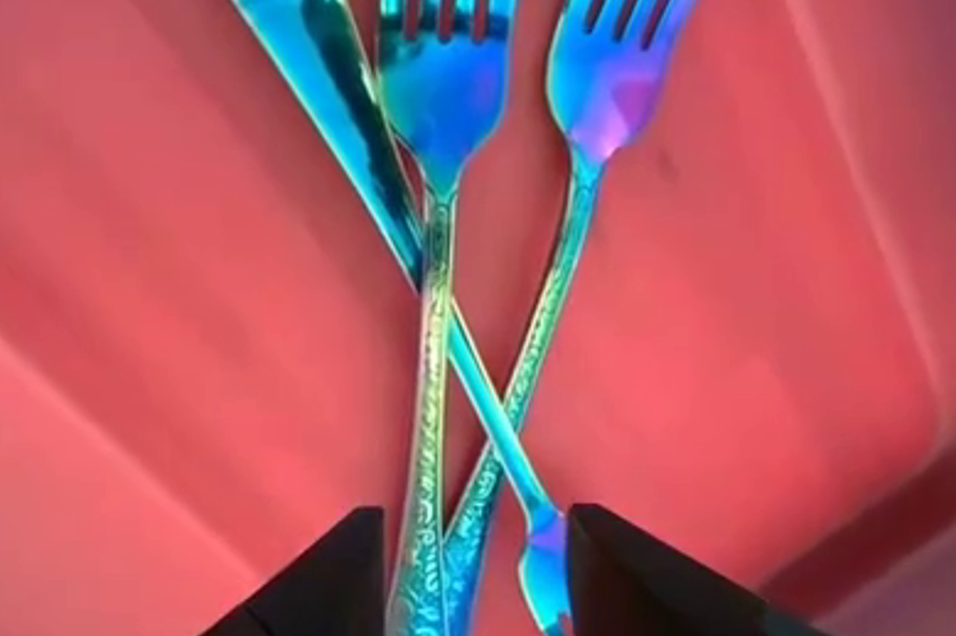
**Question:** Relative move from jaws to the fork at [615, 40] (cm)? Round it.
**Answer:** right 3 cm, then up 7 cm, then forward 7 cm

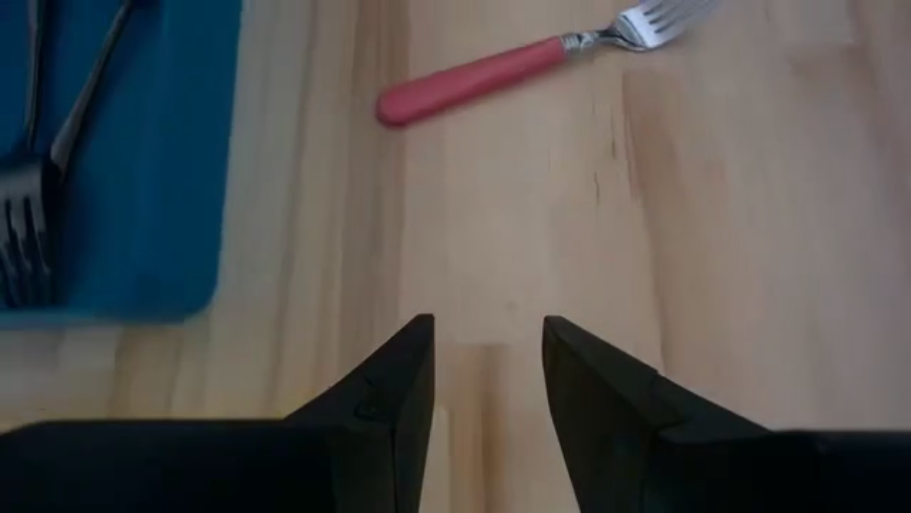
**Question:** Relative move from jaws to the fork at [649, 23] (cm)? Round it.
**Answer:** right 9 cm, then up 9 cm, then forward 18 cm

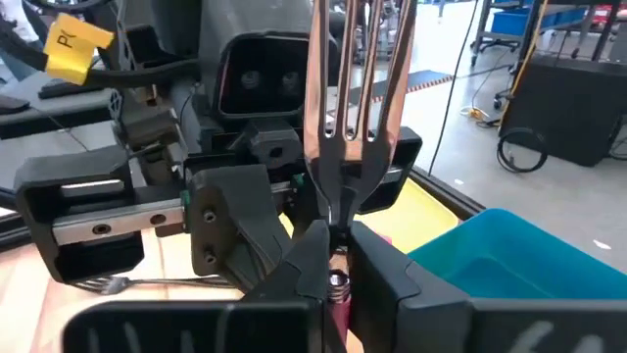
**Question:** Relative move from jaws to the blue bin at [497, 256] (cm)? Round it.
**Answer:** right 21 cm, then down 16 cm, then forward 22 cm

